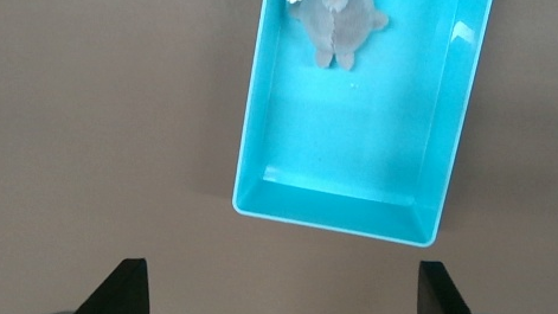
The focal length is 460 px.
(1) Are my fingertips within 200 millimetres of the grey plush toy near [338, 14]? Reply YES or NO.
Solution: NO
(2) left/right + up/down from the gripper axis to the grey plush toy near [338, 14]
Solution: right 40 millimetres, up 144 millimetres
